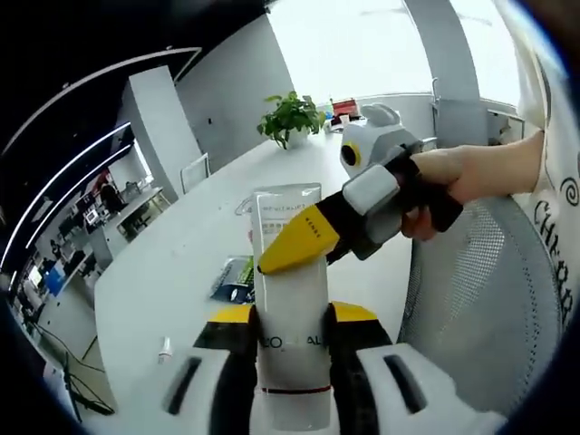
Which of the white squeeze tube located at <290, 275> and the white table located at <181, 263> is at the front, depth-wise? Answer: white squeeze tube
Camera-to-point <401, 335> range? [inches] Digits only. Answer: 7.2
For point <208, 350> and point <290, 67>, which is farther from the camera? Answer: point <290, 67>
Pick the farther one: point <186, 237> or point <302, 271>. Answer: point <186, 237>
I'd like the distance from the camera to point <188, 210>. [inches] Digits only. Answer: 31.2
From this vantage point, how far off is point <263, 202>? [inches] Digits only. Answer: 5.5
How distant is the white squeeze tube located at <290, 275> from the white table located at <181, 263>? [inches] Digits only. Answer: 19.0
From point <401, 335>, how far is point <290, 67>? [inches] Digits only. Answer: 110.5
